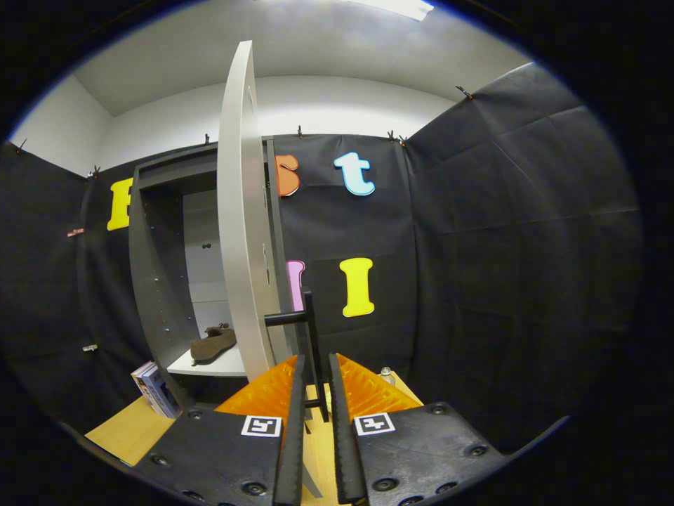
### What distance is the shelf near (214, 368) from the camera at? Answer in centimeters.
Estimated at 45 centimeters.

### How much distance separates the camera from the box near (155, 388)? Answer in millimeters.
Somewhere near 433 millimeters.

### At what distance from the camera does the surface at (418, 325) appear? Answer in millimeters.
Approximately 1093 millimeters.

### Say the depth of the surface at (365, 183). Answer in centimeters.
It's 108 centimeters away.

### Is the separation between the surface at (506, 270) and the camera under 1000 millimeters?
yes

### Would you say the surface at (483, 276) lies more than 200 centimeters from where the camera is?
no

